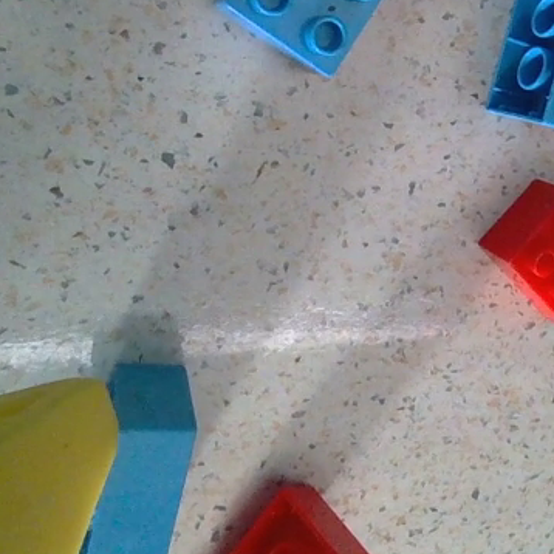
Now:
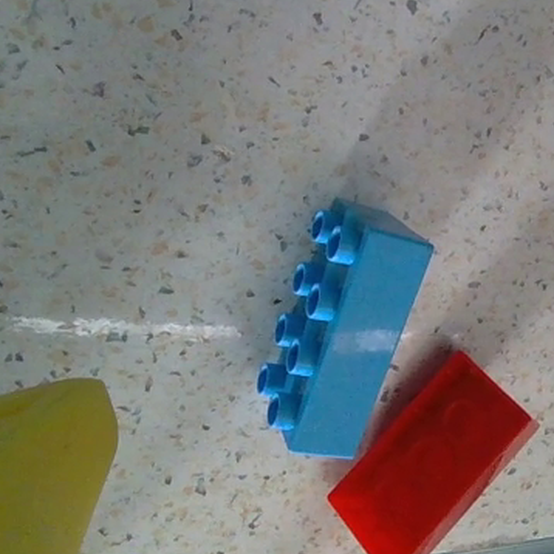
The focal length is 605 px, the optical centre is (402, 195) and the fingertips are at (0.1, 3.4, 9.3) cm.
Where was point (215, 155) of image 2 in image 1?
out of view
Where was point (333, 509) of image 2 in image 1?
out of view
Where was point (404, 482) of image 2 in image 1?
out of view
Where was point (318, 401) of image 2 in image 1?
out of view
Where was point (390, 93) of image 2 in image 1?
[160, 250]
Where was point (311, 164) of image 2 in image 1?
[80, 335]
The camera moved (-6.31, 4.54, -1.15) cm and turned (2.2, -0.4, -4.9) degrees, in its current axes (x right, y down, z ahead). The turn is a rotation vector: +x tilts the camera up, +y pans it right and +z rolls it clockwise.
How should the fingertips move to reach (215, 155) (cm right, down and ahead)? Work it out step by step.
In image 1: out of view, so can't triangulate
Depth ≈ 16.1 cm
Right of the camera = (x - centre x) · depth / focal length = (215 - 402) · 16.1 / 605 = -5.0 cm
Down from the camera = (y - centre y) · depth / focal length = (155 - 195) · 16.1 / 605 = -1.1 cm
From the fingertips = (right, down, depth) - fingertips = (-5.0, -1.1, 16.1) - (0.1, 3.4, 9.3) = (-5.1, -4.5, 6.8) cm
Between the fingers? no
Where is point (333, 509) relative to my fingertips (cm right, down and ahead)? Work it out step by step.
In image 1: out of view, so can't triangulate
Depth ≈ 19.0 cm
Right of the camera = (x - centre x) · depth / focal length = (333 - 402) · 19.0 / 605 = -2.2 cm
Down from the camera = (y - centre y) · depth / focal length = (509 - 195) · 19.0 / 605 = 9.9 cm
From the fingertips = (right, down, depth) - fingertips = (-2.2, 9.9, 19.0) - (0.1, 3.4, 9.3) = (-2.3, 6.5, 9.7) cm
Between the fingers? no
